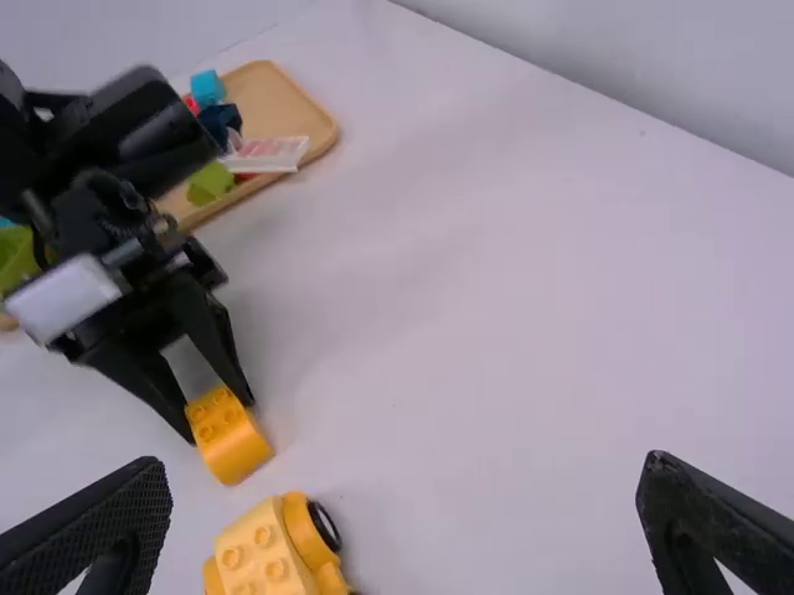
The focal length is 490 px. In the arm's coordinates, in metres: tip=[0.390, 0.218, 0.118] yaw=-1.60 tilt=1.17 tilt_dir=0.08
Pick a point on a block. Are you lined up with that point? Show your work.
Block: pixel (232, 446)
Going straight down, the gripper lands: below the image
Offset right in the image: about -0.132 m
Offset up in the image: about 0.080 m
Image right, in the arm's axes = (cos(yaw), sin(yaw)) = (cos(-1.60), sin(-1.60)) = (-0.029, -1.000)
Image up, in the arm's axes = (-sin(yaw), cos(yaw)) = (1.000, -0.029)
Move = offset right * image right + offset up * image up = -0.132 * (-0.029, -1.000) + 0.080 * (1.000, -0.029) = (0.084, 0.130) m
New position = tip + move = (0.390, 0.218) + (0.084, 0.130) = (0.474, 0.348) m
Distance to move = sqrt(0.084^2 + 0.130^2) = 0.155 m
Lined up (within 0.02 m)? 0.155 >= 0.02, so no
